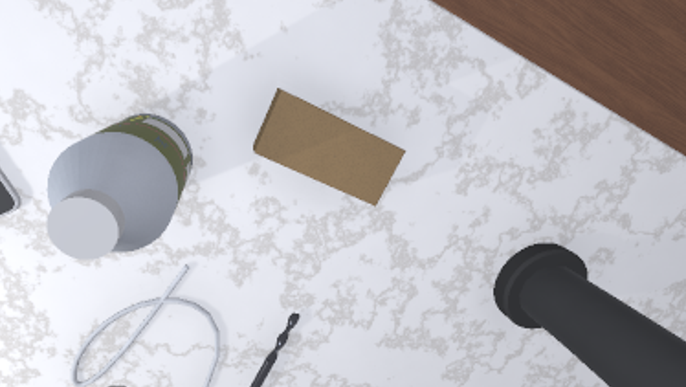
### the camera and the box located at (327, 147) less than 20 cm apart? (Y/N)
N

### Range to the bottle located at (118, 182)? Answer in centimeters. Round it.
20 cm

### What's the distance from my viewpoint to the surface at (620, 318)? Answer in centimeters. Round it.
34 cm

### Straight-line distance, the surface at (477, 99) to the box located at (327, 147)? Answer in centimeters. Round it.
14 cm

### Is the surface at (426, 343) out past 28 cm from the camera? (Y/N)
Y

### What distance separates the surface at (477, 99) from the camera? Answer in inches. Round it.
15 in

